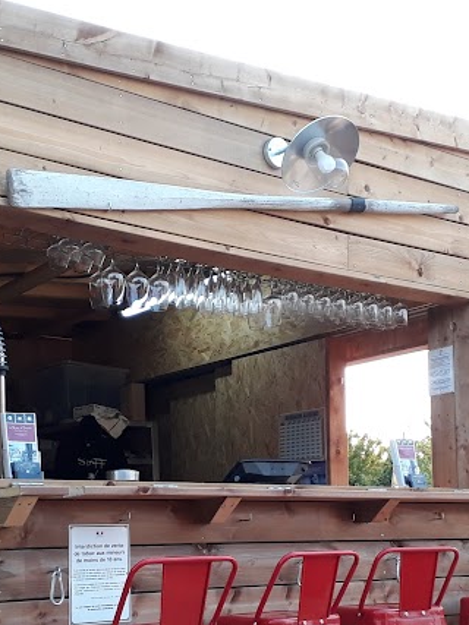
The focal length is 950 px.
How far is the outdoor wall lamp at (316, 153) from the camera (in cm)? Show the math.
Edges: (262, 152), (358, 152)
Real size ≈ 34.6 cm
Apparent size = 358 - 262 = 96 px
Depth = focal length × real size / apparent size = 950 × 34.6 / 96 = 342.4 cm
